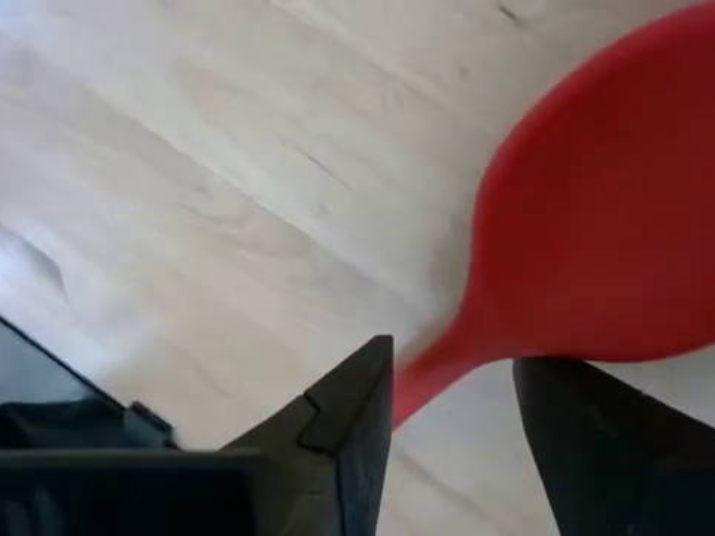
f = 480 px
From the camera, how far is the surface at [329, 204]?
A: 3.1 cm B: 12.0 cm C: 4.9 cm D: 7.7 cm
B
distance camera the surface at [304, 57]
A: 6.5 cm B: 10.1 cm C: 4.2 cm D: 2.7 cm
B
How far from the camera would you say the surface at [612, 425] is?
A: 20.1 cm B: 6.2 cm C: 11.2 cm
B
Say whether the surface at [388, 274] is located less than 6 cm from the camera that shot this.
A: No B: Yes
A
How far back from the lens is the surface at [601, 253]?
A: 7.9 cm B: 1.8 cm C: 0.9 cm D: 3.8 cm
A
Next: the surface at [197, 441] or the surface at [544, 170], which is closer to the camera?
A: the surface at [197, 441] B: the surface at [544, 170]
B
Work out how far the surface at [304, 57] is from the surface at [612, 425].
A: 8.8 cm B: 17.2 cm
A
